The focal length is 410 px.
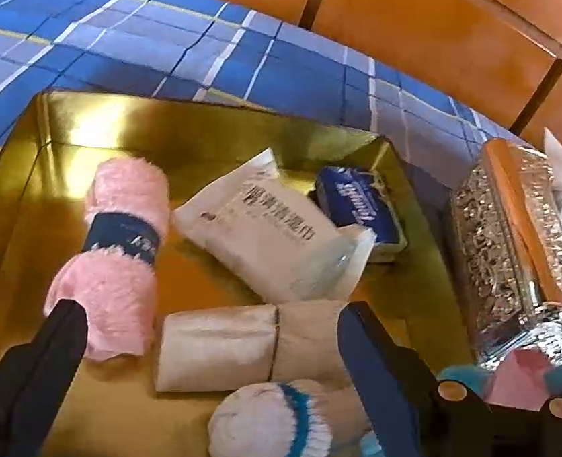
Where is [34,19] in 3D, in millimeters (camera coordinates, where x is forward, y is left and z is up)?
(374, 281, 244)

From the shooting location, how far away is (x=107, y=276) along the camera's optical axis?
0.19m

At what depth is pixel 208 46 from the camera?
42.4 centimetres

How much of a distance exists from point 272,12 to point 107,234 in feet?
1.52

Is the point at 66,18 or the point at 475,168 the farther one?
the point at 66,18

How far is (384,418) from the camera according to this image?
85mm

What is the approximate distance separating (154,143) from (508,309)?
278mm

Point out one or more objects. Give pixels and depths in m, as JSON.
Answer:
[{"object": "pink rolled towel", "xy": [121, 256], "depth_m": 0.196}, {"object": "small blue tissue pack", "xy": [363, 202], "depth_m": 0.300}, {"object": "beige roll", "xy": [249, 346], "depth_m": 0.206}, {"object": "white wipes packet", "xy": [269, 235], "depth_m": 0.247}, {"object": "ornate tissue box", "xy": [531, 242], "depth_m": 0.237}, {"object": "shallow tray", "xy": [107, 128], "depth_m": 0.279}]

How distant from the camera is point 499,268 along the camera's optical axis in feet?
0.84

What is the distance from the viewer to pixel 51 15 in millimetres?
386

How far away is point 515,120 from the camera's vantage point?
0.59 m

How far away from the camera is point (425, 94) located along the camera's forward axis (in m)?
0.53

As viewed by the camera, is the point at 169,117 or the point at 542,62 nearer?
the point at 169,117

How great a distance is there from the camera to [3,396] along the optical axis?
2.50 inches

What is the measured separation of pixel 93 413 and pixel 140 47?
35.7cm

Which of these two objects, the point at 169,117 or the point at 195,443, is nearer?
the point at 195,443

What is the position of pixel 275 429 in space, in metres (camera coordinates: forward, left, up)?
(0.166, 0.000, -0.088)

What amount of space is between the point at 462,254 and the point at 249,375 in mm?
199
